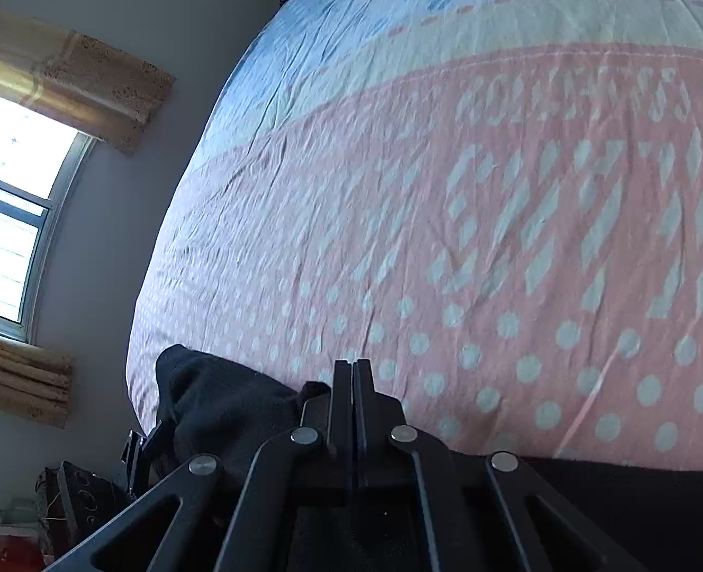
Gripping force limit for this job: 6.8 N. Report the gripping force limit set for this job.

6.8 N

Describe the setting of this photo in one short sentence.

It is a room with a window and a large patterned sheet, probably on a bed.

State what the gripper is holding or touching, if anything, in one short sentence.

The gripper's jaws are at a piece of black fabric, but it's unclear whether they are gripping it.

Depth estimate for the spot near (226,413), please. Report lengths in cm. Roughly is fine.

17

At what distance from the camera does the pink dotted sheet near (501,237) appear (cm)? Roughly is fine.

11

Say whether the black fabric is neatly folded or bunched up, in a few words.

Bunched up on the left side

